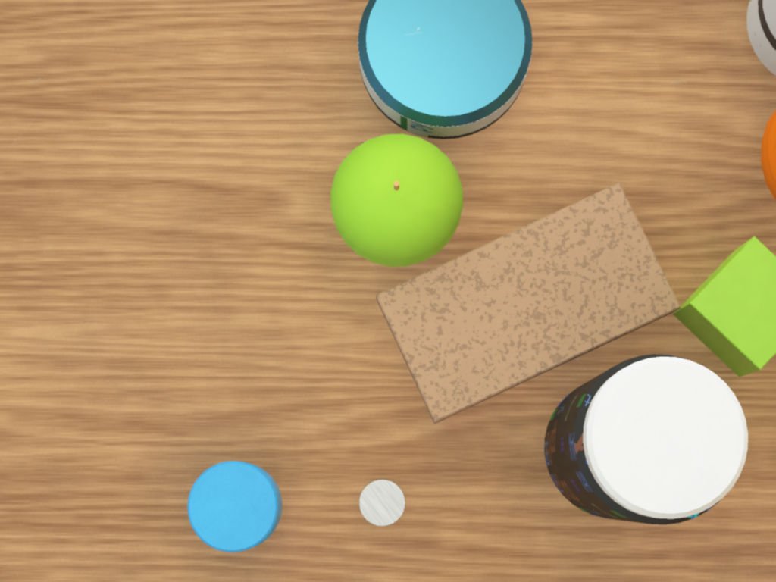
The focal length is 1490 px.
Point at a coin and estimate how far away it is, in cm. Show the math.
Pixel: (382, 502)
Edges: (359, 502), (405, 502)
Span in pixels = 405 - 359 = 46 px
Actual span ≈ 2.2 cm
Distance = focal length × actual span / span in pixels = 1490 × 2.2 / 46 = 71.3 cm
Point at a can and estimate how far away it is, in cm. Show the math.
Pixel: (444, 62)
Edges: (360, 69), (527, 69)
Span in pixels = 527 - 360 = 167 px
Actual span ≈ 8.1 cm
Distance = focal length × actual span / span in pixels = 1490 × 8.1 / 167 = 72.3 cm
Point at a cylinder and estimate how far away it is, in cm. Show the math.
Pixel: (234, 506)
Edges: (188, 506), (282, 506)
Span in pixels = 282 - 188 = 94 px
Actual span ≈ 4.4 cm
Distance = focal length × actual span / span in pixels = 1490 × 4.4 / 94 = 69.7 cm
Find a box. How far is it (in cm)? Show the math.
Pixel: (527, 302)
Edges: (404, 359), (650, 244)
Span in pixels = √((650 - 404)² + (359 - 244)²) = 272 px
Actual span ≈ 13.2 cm
Distance = focal length × actual span / span in pixels = 1490 × 13.2 / 272 = 72.3 cm
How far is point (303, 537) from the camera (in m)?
0.726
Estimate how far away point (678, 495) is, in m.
0.575
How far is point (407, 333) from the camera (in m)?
0.718
